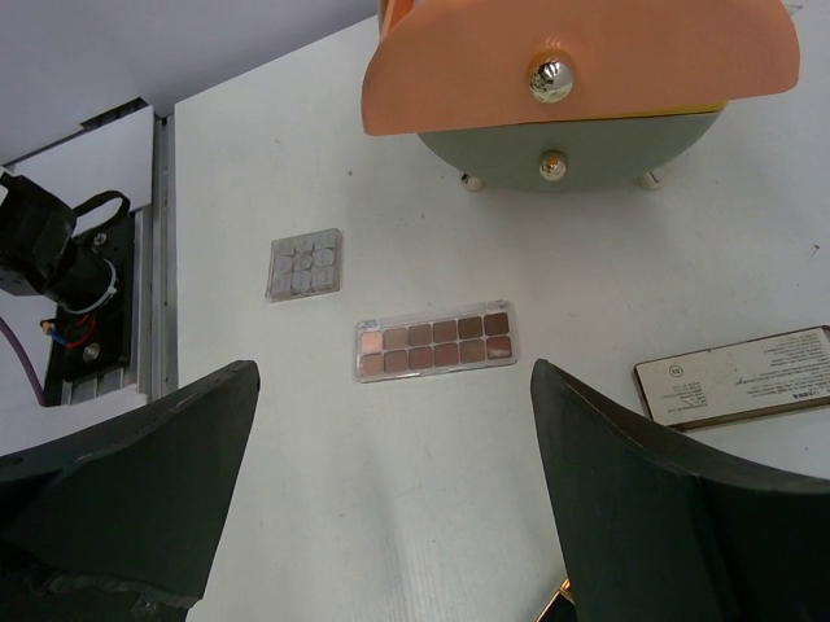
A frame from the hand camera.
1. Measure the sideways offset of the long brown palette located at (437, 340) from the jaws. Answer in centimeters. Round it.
Relative to the jaws, the side-to-side position of the long brown palette located at (437, 340) is 2cm right.
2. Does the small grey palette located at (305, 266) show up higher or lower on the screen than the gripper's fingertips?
In the photo, the small grey palette located at (305, 266) appears higher than the gripper's fingertips.
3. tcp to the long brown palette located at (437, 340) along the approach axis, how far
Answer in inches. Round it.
Projected onto the approach axis, the distance from the fingertips to the long brown palette located at (437, 340) comes to 7in.
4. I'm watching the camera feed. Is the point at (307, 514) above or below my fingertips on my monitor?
The point at (307, 514) appears below the fingertips in the frame.
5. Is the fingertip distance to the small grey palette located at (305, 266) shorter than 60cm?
yes
